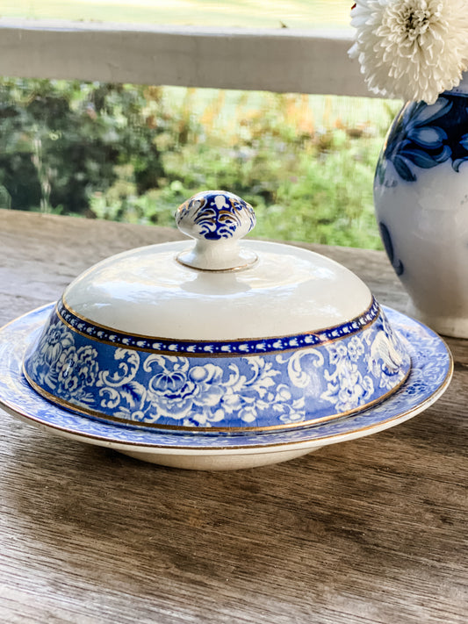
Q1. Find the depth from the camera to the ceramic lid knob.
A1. 512 mm

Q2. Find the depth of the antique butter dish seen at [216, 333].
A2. 477 mm

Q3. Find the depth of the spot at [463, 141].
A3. 621 mm

